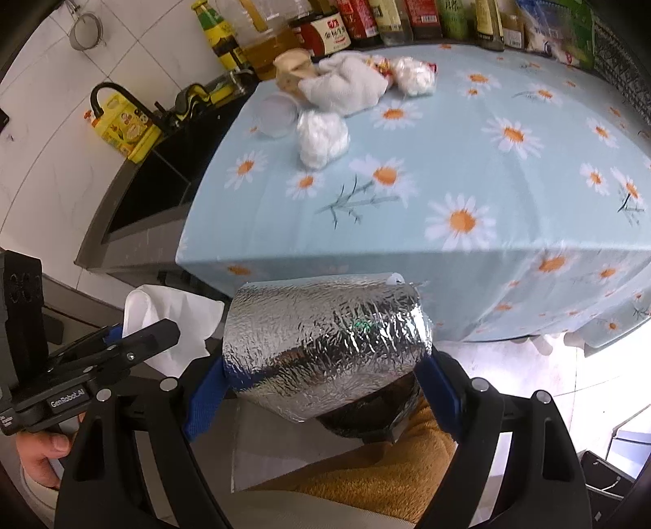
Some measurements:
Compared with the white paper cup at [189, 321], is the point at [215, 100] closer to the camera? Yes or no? No
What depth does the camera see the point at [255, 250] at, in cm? 21.8 cm
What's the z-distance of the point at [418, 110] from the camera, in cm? 21.9 cm
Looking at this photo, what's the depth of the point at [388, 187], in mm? 193 mm
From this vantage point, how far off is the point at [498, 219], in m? 0.149 m
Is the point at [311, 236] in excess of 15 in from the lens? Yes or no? No
